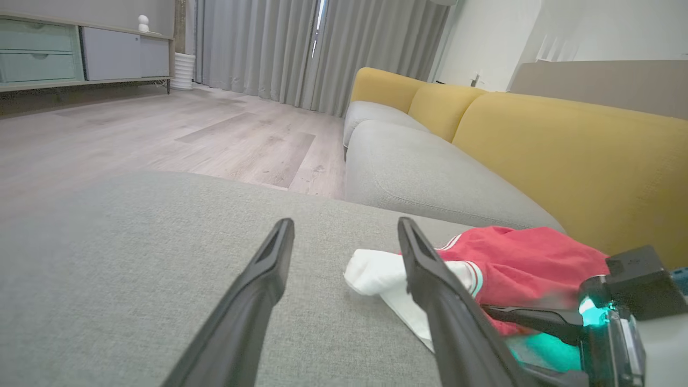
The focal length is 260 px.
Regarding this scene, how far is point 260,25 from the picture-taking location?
307.4cm

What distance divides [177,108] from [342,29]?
7.025ft

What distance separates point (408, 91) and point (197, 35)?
2615 millimetres

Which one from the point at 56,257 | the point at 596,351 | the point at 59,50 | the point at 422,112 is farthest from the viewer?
the point at 422,112

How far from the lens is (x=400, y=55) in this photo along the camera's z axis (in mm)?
3216

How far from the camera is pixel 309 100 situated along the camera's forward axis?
135.54 inches

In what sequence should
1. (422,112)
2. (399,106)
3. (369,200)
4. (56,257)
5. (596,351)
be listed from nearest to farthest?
1. (596,351)
2. (56,257)
3. (369,200)
4. (422,112)
5. (399,106)

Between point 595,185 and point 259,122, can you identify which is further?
point 259,122

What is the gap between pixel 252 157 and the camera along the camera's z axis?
1.52 meters

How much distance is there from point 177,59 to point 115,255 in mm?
3077

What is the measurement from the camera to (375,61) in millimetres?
3247

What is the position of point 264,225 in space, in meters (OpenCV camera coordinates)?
(-0.094, 0.023, 0.313)

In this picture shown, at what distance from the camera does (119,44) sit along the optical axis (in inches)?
67.45

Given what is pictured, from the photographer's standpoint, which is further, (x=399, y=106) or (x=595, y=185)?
(x=399, y=106)

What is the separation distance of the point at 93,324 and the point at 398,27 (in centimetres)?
375.2

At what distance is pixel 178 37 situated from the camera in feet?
8.36

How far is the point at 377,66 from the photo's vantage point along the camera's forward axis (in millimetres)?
3273

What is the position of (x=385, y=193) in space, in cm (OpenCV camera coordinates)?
(10.0, -3.0, 63.8)

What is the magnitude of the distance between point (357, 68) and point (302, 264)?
3.52 metres

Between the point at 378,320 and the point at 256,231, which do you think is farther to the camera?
the point at 256,231

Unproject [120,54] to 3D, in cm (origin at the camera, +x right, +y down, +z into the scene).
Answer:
(-155.3, -105.9, 174.5)

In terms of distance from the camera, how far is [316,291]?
235 millimetres

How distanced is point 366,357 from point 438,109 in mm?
1977
